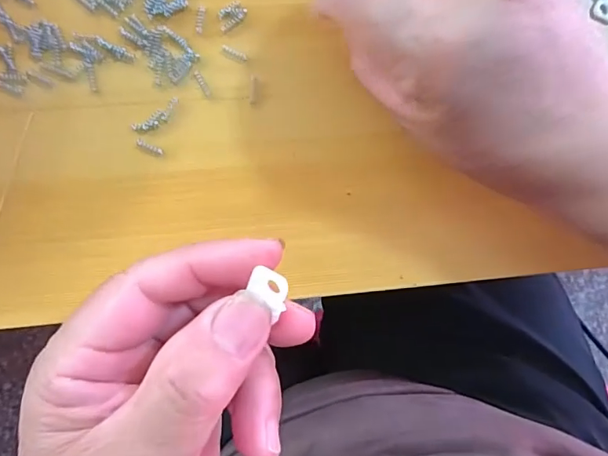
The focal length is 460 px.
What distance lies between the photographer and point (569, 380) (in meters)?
0.30

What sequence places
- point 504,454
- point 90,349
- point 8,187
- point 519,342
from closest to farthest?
point 90,349, point 8,187, point 504,454, point 519,342

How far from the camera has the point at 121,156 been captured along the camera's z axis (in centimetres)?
19.3

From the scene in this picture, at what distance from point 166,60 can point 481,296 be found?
242 mm

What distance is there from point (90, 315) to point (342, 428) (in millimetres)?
180

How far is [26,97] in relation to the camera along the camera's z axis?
190 mm

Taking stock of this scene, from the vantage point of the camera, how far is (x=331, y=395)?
289 millimetres

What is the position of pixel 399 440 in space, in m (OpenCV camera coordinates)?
(0.051, 0.114, 0.253)

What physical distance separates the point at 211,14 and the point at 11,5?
0.08 metres

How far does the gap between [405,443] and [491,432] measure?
0.05m

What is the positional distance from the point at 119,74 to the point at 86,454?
0.15m

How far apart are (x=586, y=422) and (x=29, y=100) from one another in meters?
0.36

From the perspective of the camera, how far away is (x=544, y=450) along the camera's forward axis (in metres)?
0.26

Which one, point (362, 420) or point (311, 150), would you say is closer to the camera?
point (311, 150)

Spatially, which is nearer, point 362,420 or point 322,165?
point 322,165

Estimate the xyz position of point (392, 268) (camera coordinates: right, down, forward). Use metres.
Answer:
(0.040, 0.018, 0.212)

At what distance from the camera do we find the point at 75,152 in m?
0.19

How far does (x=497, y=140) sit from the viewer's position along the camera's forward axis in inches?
6.01

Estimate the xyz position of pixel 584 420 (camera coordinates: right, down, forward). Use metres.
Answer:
(0.175, 0.119, 0.297)

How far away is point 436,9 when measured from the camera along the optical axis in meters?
0.14

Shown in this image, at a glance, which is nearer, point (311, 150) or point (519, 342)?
point (311, 150)

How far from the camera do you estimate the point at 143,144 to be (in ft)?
0.64

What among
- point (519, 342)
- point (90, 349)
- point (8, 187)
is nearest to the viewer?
point (90, 349)
